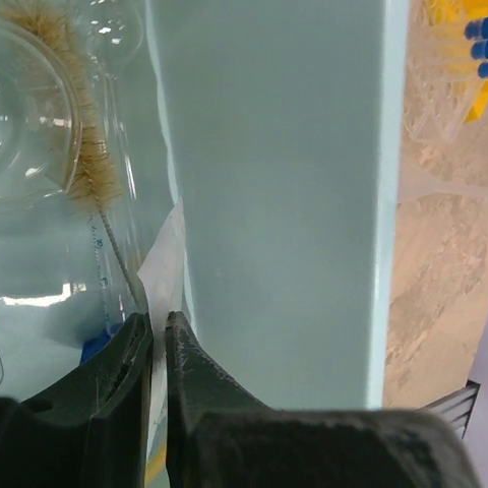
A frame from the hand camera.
1. For alignment with the brush at pixel (96, 190), is a left correction of the hand required?
1: Yes
2: No
1
2. What's the depth to the brush at pixel (96, 190)?
1: 40.2 cm
2: 81.6 cm
3: 19.8 cm
3
